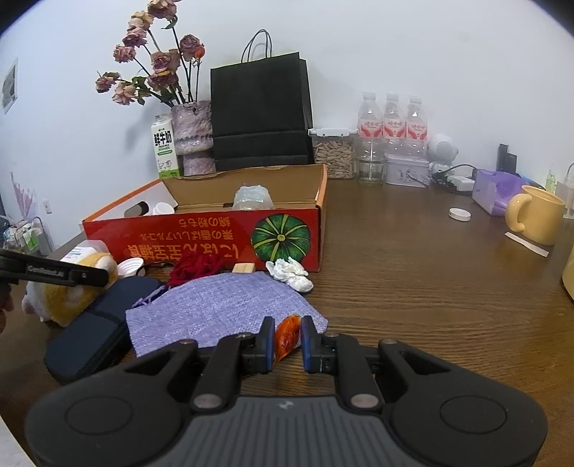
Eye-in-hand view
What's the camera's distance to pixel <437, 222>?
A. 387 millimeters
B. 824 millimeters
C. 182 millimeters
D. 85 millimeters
A.

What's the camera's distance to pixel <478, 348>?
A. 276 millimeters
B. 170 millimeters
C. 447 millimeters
B.

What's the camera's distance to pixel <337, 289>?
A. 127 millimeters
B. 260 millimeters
B.

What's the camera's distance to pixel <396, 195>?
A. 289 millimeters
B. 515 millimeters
B.

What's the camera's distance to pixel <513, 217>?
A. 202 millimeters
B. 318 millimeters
B.

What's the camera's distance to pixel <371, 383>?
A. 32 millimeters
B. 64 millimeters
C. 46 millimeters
B.

